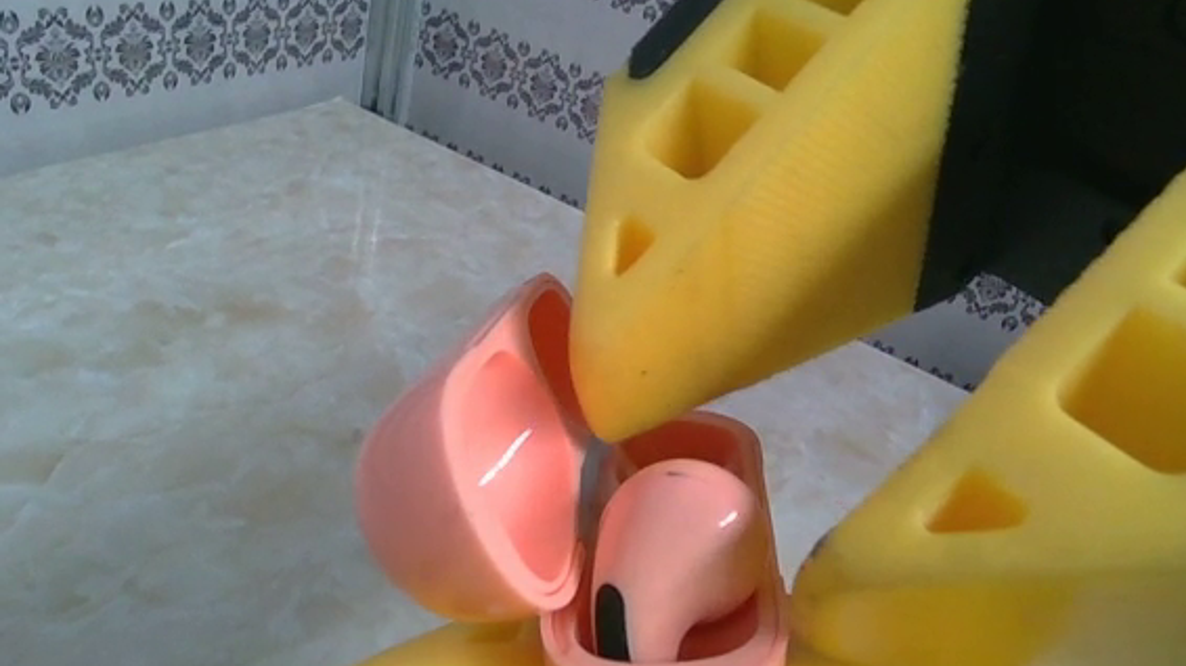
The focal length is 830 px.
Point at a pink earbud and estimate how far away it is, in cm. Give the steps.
Position in the image: (682, 537)
Edges: (679, 459), (679, 648)
Apparent size = 648 - 459 = 189 px
Physical size ≈ 1.6 cm
Distance = focal length × physical size / apparent size = 830 × 1.6 / 189 = 7.0 cm
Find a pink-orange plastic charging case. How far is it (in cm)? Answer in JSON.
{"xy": [468, 478], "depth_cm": 6.1}
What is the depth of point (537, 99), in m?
0.84
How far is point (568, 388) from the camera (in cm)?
9.4
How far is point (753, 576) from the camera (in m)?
0.07
